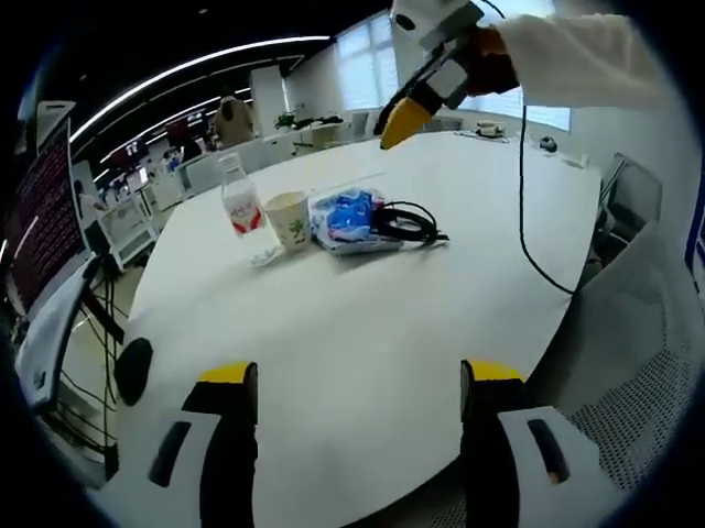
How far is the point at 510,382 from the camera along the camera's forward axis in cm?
7.4

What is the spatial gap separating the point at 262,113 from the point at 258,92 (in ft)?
2.013

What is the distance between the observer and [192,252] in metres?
0.423

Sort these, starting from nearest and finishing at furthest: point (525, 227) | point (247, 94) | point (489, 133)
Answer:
point (525, 227) < point (489, 133) < point (247, 94)

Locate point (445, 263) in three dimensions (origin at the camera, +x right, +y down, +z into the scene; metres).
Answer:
(0.119, 0.002, 0.303)

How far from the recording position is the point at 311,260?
0.343 meters

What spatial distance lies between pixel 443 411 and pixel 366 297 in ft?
0.512

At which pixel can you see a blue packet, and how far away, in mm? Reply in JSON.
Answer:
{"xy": [347, 217], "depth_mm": 388}

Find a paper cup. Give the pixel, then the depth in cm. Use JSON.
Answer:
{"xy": [290, 220], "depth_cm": 32.9}

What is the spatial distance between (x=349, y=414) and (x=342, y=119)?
3821 mm

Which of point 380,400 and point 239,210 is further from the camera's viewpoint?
point 239,210

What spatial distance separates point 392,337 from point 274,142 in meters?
3.302

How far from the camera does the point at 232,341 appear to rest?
0.233 metres

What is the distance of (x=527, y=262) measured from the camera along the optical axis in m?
0.280

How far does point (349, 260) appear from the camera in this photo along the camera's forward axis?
1.091 feet

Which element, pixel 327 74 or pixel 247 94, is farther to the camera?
pixel 247 94

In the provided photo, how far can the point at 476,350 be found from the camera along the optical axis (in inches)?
7.63

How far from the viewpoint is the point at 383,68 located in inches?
104.13

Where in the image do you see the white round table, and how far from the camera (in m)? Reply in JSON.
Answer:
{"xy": [364, 320], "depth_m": 0.245}

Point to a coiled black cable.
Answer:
[409, 223]

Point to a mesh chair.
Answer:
(638, 363)

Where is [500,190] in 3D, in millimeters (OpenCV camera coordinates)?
(362, -182, 494)

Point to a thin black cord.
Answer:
(521, 209)
